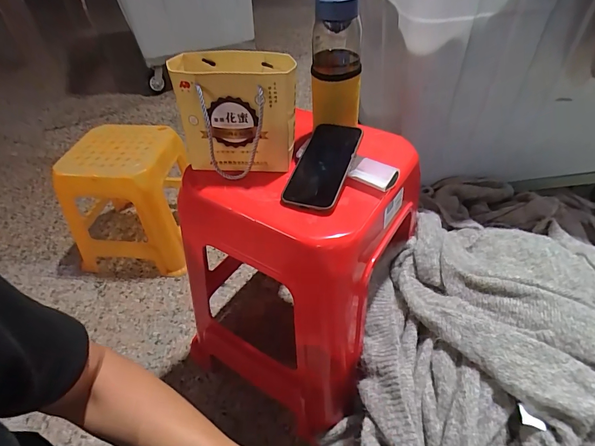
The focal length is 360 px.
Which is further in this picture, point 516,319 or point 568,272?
point 568,272

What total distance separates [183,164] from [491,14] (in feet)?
2.495

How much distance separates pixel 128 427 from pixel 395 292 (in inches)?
18.15

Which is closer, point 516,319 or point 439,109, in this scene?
point 516,319

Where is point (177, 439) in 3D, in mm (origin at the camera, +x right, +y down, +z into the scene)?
(-115, 207, 346)

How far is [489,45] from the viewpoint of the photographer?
2.237 feet

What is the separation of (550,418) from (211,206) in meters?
0.527

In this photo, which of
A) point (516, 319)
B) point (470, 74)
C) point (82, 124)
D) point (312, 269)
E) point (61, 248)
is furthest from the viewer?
point (82, 124)

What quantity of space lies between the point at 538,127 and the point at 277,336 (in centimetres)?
78.9

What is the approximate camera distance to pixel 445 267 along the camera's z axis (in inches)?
24.47

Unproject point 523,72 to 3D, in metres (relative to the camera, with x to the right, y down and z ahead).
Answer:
(0.459, -0.305, 0.735)

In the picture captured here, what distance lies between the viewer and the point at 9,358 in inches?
8.90

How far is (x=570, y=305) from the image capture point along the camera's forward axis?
52.6cm

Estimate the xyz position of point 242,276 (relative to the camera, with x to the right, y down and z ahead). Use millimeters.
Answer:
(-155, 151, 1014)

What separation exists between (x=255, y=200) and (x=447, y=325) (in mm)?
343

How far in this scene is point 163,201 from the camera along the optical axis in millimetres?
885

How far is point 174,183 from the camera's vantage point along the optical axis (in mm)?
1134

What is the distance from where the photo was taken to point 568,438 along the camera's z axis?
0.452m

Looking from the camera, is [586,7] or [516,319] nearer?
[516,319]

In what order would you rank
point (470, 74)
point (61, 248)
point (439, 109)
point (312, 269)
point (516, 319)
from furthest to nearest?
point (61, 248) > point (439, 109) > point (470, 74) > point (516, 319) > point (312, 269)

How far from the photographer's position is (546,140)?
87.3cm

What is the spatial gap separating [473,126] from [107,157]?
2.912ft

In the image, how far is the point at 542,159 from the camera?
0.921 meters
